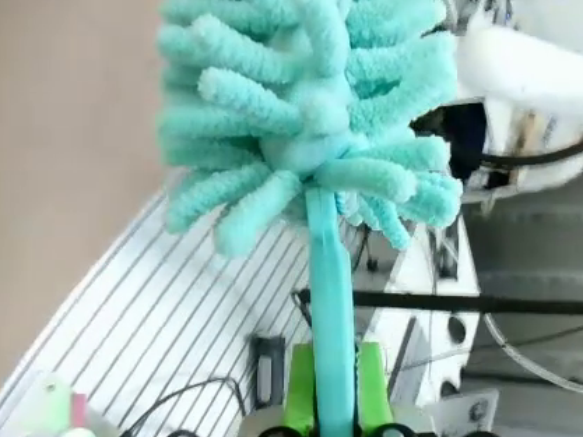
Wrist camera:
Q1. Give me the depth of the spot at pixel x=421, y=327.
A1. About 1065 millimeters

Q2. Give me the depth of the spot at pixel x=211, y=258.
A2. About 715 millimeters

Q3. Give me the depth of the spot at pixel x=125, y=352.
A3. About 579 millimeters

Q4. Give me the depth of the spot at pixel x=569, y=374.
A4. About 2390 millimeters

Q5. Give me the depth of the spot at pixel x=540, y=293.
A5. About 2860 millimeters

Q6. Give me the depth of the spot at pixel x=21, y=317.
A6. About 341 millimeters

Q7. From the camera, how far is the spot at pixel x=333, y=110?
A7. About 117 millimeters

